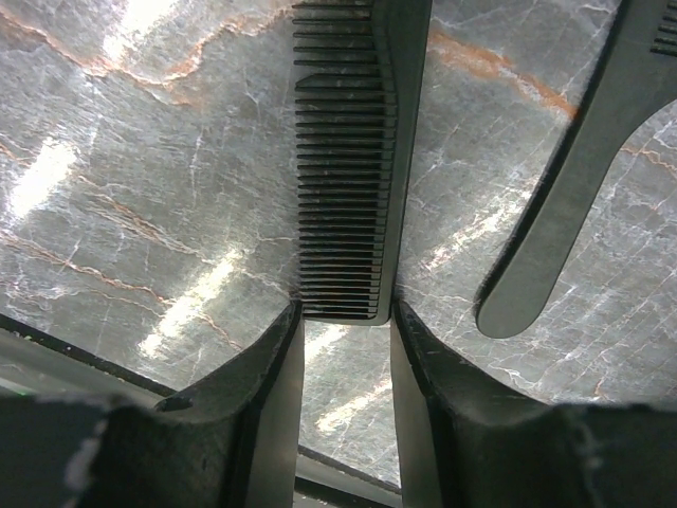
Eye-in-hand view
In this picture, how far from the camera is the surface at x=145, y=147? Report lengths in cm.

Roughly 11.2 cm.

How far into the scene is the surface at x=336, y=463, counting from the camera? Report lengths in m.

Roughly 0.218 m.

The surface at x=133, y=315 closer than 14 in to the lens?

Yes.

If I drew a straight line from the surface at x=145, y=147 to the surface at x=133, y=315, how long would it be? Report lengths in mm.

Roughly 63 mm.

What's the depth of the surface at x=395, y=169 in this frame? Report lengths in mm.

Roughly 115 mm.

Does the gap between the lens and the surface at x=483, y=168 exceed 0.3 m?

No.

